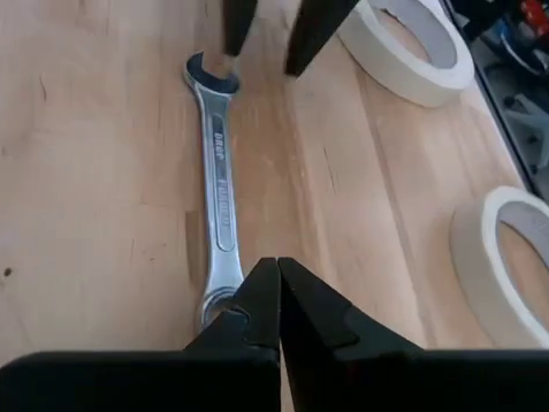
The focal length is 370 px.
Prompt: Compute the depth of the wrench at pixel (219, 206) in camera coordinates.
A: 3.7 inches
B: 5.5 inches
Response: B

Prompt: Please tell me the depth of point (394, 147) as seen from the camera.
A: 5.4 inches
B: 8.5 inches
Response: B

Prompt: Is point (145, 305) more remote from the camera than point (494, 222)?
A: Yes
B: No
Response: B

Prompt: In terms of distance to the camera, which is greater: point (10, 281) or point (431, 273)?
A: point (431, 273)
B: point (10, 281)
Response: A

